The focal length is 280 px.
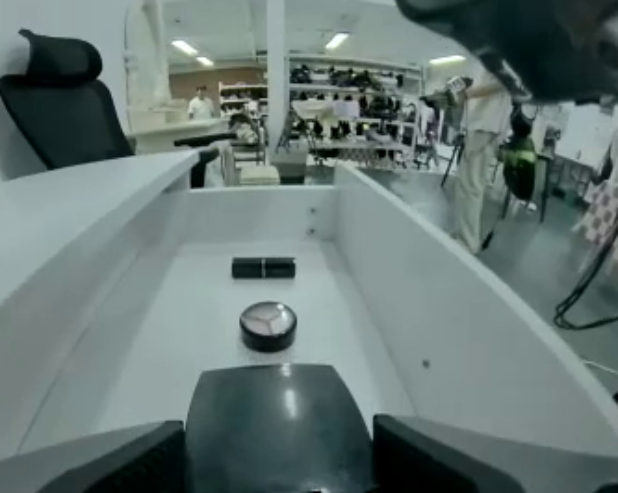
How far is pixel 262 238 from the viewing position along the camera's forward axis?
397mm

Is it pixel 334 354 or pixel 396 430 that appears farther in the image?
pixel 334 354

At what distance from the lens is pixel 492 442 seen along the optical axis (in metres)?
0.06

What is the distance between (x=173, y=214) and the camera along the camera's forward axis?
36.2 centimetres

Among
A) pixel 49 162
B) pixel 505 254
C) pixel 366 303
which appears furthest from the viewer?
pixel 505 254

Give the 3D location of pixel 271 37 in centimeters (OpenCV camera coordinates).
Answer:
(-41.9, -275.8, 329.0)

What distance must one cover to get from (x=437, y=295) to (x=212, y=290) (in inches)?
8.73

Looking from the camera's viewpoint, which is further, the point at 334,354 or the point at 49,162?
the point at 49,162

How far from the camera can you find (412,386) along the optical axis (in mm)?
180

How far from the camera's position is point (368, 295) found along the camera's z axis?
0.906 ft

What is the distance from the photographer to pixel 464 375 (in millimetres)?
130

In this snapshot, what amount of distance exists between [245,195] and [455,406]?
0.33m

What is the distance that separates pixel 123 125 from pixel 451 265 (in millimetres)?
1620

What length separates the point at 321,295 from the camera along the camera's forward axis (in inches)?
11.41

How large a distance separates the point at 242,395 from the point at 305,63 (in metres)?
4.62

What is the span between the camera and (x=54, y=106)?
0.57 meters

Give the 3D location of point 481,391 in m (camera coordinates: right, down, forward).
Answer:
(0.088, 0.069, 0.116)

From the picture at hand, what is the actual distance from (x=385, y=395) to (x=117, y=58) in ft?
5.66

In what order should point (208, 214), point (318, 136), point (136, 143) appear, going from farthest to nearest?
1. point (318, 136)
2. point (136, 143)
3. point (208, 214)

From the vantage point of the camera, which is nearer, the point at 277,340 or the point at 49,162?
the point at 277,340

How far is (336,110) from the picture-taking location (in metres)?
3.26

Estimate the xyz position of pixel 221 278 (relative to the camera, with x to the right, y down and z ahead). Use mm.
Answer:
(-100, 36, 308)

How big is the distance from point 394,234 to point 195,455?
200mm
